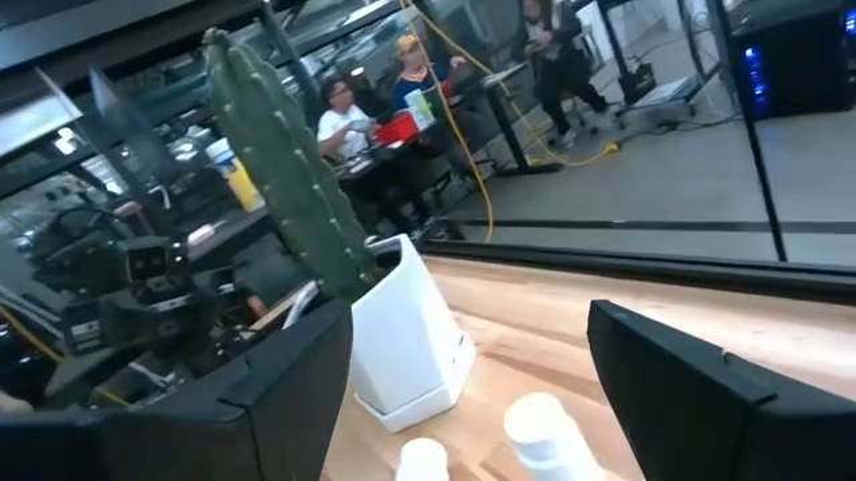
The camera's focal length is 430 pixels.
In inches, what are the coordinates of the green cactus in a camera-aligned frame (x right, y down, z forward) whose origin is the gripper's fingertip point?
(-5.9, -4.5, 9.0)
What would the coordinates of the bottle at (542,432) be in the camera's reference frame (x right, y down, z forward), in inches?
(2.4, 4.3, 9.6)
